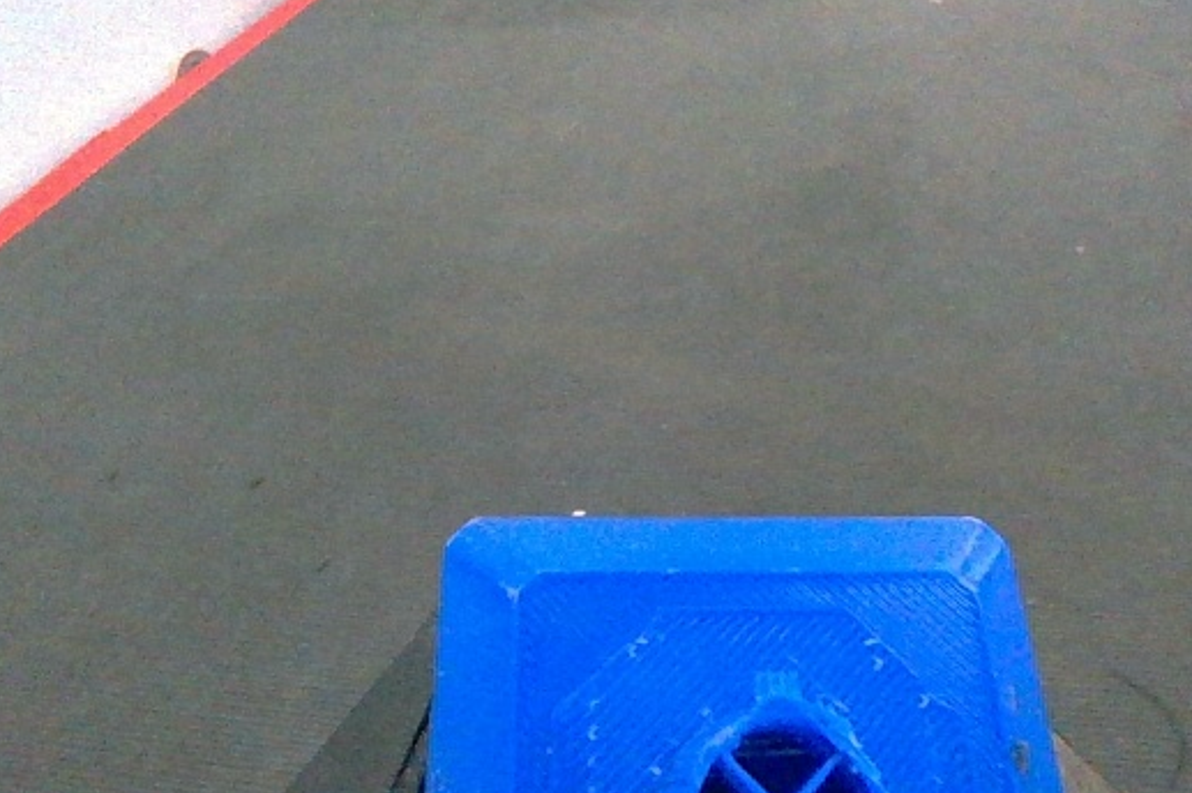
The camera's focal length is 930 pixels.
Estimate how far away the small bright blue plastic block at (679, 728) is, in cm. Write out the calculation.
True span ≈ 4.5 cm
Edges: (432, 728), (1047, 728)
Span in pixels = 1047 − 432 = 615 px
Distance = focal length × true span / span in pixels = 930 × 4.5 / 615 = 6.8 cm
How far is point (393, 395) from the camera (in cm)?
44.1
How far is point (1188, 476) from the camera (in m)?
0.35
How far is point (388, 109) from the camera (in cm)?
72.7
